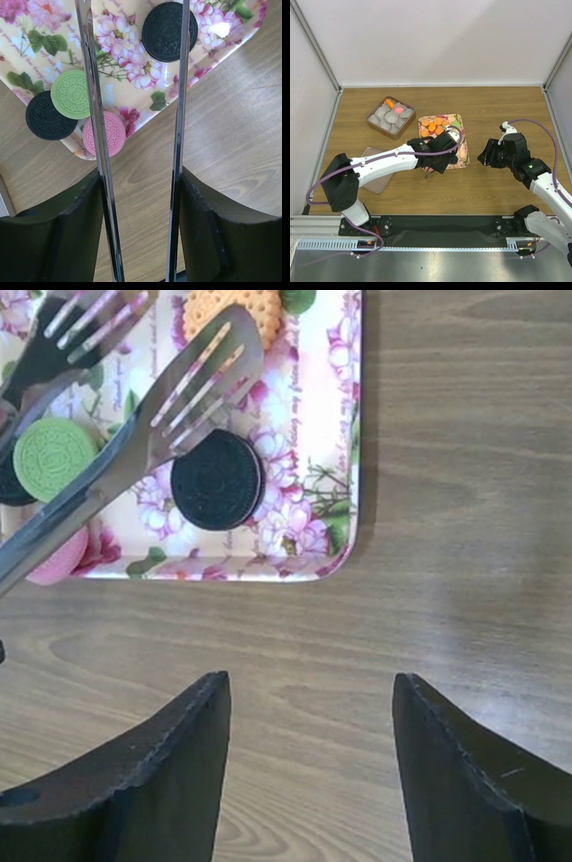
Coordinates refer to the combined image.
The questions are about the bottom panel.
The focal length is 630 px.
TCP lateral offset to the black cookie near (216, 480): Left: 4.2 centimetres
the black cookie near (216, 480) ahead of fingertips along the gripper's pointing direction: 14.5 centimetres
